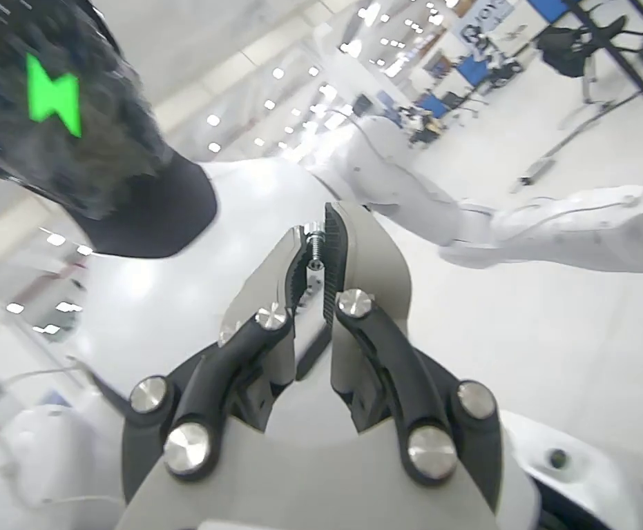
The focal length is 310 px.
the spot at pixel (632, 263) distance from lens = 13.9 in
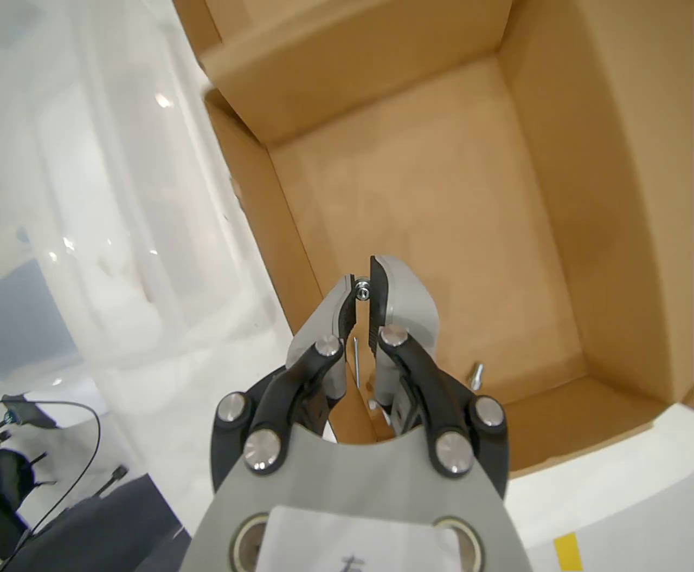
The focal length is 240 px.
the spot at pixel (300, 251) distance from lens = 8.4 in
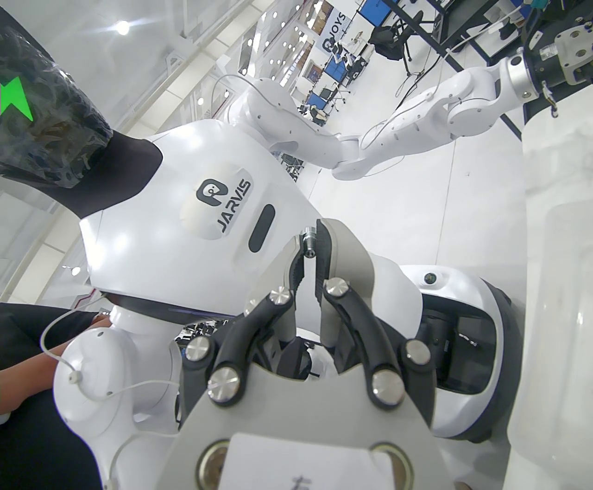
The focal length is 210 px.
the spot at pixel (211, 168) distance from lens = 12.2 in
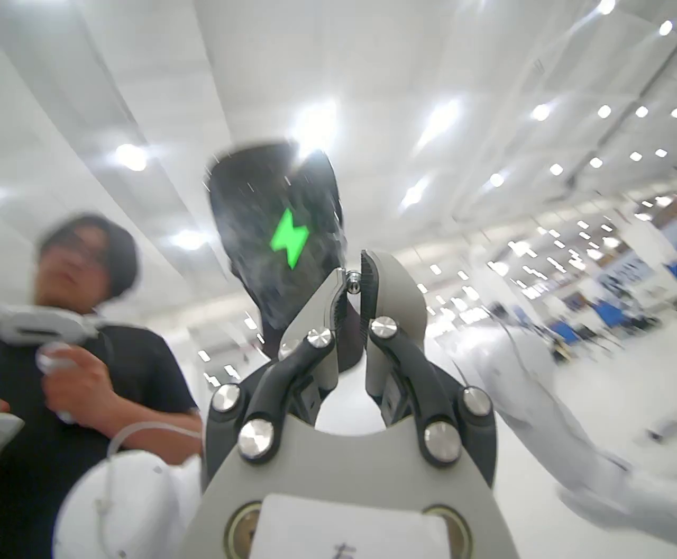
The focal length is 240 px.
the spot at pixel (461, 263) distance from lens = 188.8 in
